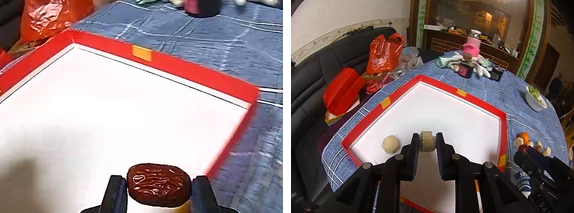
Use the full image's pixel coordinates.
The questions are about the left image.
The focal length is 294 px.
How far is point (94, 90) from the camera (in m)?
0.308
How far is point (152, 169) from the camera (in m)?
0.119
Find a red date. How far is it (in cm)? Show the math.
Position in the image: (159, 185)
Opposite edges: (156, 206), (160, 164)
Size in pixels = sqrt((160 - 156)^2 + (206 - 164)^2) = 42 px
Actual size: about 1.8 cm
Depth = focal length * actual size / size in pixels = 294 * 1.8 / 42 = 12.6 cm
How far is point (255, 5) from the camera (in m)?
0.409
